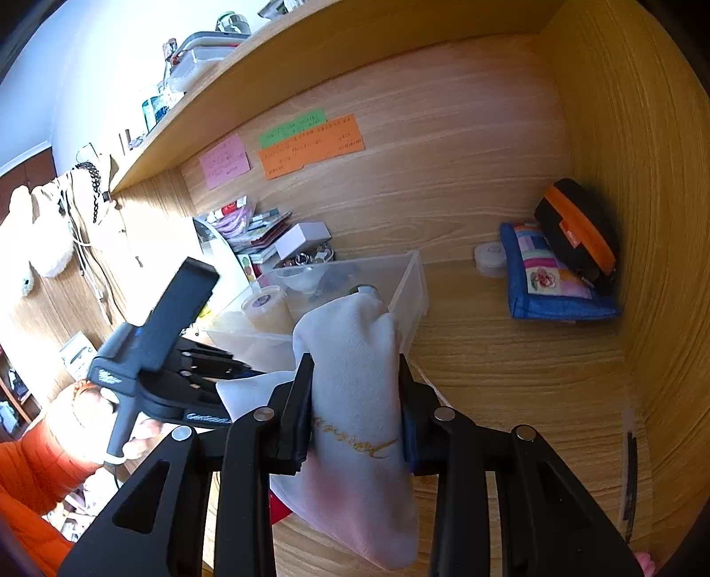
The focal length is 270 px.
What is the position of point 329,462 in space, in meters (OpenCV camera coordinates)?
(-0.007, 0.055, 0.078)

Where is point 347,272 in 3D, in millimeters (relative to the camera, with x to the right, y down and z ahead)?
(-7, -32, 384)

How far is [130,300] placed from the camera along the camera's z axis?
45.0cm

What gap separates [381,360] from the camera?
102 millimetres

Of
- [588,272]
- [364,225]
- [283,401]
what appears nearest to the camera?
[283,401]

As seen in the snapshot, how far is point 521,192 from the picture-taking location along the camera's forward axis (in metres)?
0.330

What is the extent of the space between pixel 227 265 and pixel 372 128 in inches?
13.60

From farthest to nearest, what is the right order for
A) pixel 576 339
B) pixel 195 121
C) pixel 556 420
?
pixel 195 121 → pixel 576 339 → pixel 556 420

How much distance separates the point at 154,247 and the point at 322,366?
2.012 feet

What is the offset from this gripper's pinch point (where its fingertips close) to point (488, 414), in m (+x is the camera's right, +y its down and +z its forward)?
(0.115, 0.064, 0.067)

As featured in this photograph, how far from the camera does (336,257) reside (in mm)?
524

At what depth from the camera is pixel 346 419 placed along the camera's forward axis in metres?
0.084

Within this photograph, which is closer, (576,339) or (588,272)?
(588,272)

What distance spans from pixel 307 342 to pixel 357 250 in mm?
401

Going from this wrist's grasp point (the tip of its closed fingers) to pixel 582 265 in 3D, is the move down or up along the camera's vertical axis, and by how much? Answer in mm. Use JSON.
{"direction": "up", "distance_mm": 66}

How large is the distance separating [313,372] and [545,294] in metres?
0.235

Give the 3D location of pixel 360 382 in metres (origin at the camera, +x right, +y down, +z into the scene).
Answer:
(0.003, 0.031, 0.094)

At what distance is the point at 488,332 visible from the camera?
0.914 feet

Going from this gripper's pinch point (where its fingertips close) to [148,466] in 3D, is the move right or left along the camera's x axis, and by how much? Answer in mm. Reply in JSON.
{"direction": "left", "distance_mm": 56}

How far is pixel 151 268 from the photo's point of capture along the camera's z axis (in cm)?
49.8

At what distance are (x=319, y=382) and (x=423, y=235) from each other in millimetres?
387

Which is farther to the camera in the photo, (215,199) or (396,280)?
(215,199)

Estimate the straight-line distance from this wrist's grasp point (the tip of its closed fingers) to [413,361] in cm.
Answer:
16.9

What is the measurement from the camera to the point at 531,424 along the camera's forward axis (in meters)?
0.171

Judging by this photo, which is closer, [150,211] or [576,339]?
[576,339]

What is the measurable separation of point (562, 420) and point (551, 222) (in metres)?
0.207

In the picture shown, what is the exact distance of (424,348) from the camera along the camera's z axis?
0.962 feet
